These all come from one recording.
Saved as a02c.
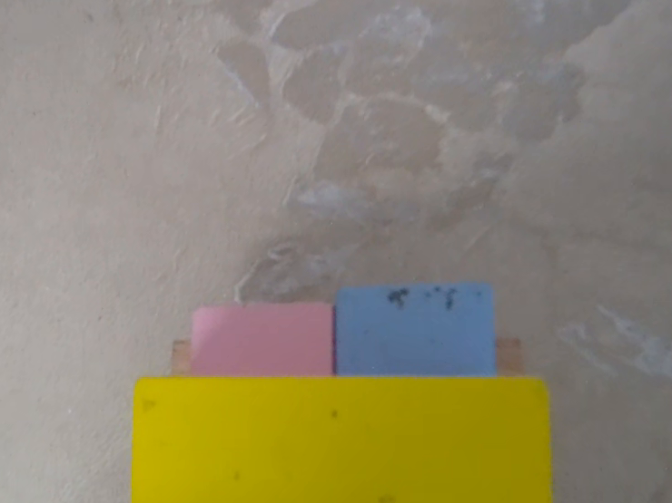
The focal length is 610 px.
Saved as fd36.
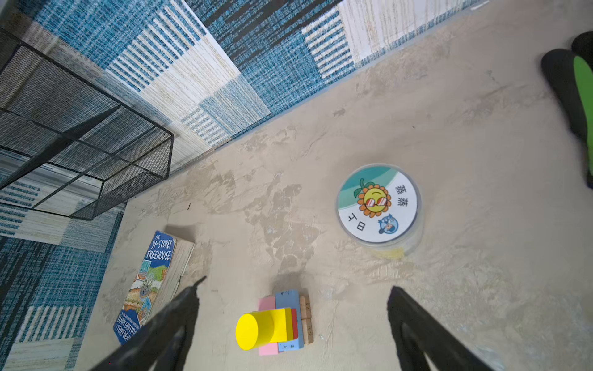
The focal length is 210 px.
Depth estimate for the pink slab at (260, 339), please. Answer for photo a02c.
Estimated at 12.5 cm.
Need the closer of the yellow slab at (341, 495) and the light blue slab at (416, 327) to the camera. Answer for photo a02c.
The yellow slab, I think.
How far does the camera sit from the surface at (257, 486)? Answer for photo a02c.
It's about 8.9 cm away.
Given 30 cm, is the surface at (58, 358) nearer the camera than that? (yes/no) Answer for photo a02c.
Yes.
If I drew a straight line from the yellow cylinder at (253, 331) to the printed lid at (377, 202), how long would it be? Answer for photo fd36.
Looks like 17.6 cm.
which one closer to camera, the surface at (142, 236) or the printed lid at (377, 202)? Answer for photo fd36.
The printed lid at (377, 202), by the look of it.
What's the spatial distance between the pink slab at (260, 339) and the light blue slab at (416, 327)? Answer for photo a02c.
Estimated: 3.0 cm.
